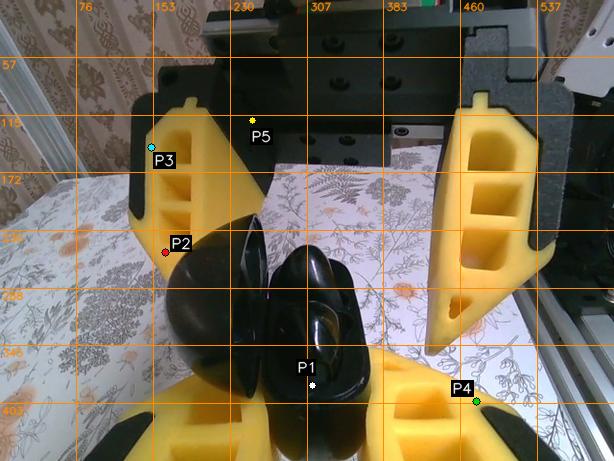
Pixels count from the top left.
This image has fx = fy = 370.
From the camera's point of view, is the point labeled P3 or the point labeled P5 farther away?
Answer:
Looks like the point labeled P5.
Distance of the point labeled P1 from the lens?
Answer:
6 centimeters from the camera.
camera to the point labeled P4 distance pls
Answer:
I'd say 6 centimeters.
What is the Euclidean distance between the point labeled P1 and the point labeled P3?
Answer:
Roughly 8 centimeters in a straight line.
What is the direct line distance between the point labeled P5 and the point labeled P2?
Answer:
Around 6 centimeters.
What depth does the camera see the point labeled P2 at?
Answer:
It's roughly 11 centimeters from the lens.
